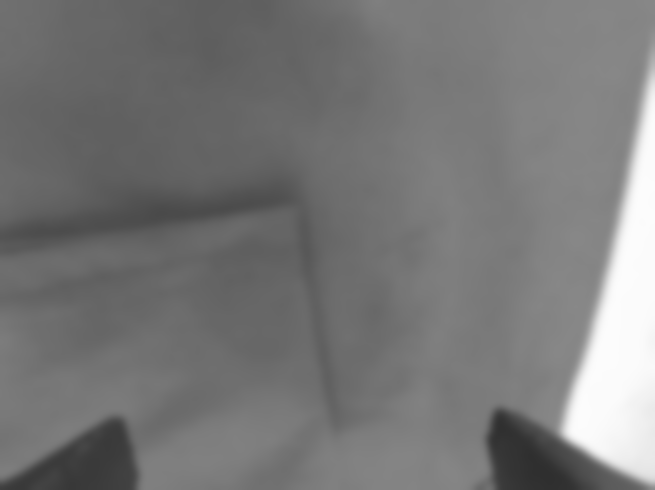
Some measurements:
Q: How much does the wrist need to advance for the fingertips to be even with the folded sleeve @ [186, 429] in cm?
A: About 3.0 cm.
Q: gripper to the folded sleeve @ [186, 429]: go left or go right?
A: That's left.
